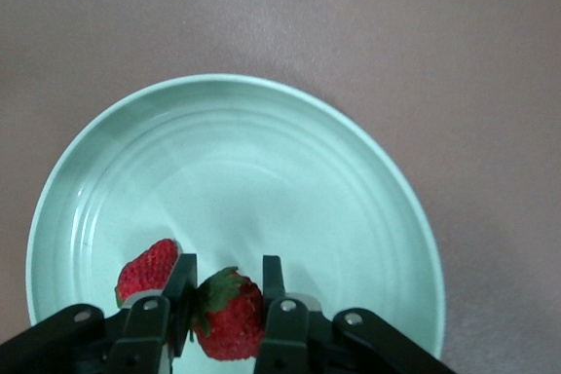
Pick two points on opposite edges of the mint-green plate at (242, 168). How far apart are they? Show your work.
Physical span ≈ 18.2 cm
Edges: (43, 191), (426, 223)
Span in the image = √((426 - 43)² + (223 - 191)²) = 384 px
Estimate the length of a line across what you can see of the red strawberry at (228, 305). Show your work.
Physical span ≈ 3.3 cm
Edges: (228, 268), (228, 359)
Span in the image = 359 - 268 = 91 px
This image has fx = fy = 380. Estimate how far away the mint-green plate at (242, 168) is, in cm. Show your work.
Depth = focal length · physical span / span in the image = 380 · 18.2 / 384 = 18.0 cm
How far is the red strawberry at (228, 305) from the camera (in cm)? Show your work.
Depth = focal length · physical span / span in the image = 380 · 3.3 / 91 = 13.8 cm
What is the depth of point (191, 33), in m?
0.202
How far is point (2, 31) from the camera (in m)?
0.227
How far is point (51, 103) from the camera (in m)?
0.221
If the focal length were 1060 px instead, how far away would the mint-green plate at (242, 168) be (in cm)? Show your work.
Depth = focal length · physical span / span in the image = 1060 · 18.2 / 384 = 50.2 cm
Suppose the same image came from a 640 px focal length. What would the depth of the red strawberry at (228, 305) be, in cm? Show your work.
Depth = focal length · physical span / span in the image = 640 · 3.3 / 91 = 23.2 cm
